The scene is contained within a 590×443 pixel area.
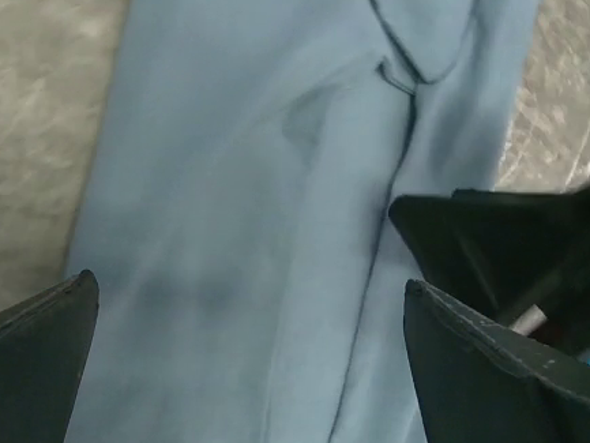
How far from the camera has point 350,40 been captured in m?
0.266

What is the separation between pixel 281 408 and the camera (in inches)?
10.38

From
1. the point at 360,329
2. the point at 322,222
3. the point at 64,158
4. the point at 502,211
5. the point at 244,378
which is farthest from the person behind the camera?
the point at 360,329

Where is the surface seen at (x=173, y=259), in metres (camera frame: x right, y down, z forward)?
(-0.049, 0.015, 0.214)

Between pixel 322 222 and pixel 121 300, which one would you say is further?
pixel 322 222

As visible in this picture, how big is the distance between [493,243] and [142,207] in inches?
5.44

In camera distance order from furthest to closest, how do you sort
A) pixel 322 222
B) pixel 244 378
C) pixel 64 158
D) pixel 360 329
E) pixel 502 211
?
1. pixel 360 329
2. pixel 322 222
3. pixel 244 378
4. pixel 502 211
5. pixel 64 158

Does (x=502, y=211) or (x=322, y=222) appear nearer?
(x=502, y=211)

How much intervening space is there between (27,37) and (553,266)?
19.8cm

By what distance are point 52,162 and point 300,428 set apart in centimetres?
17.9

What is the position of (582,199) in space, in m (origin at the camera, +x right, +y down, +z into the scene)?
(0.098, -0.007, 0.187)

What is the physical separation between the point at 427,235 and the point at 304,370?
9.4cm

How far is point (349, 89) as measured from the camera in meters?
0.271

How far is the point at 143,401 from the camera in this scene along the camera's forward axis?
215mm

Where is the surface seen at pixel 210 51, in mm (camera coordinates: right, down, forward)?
(-35, -70, 218)

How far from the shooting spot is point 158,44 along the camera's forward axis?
20.3 cm

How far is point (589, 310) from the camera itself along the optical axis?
0.182 metres

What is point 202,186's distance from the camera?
21.9 cm

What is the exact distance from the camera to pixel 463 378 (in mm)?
104

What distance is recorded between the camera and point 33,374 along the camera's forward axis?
10.7 cm

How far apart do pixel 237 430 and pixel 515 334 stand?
17.6 centimetres

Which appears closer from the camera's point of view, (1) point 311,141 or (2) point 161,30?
(2) point 161,30

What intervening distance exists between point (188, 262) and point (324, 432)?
131 millimetres
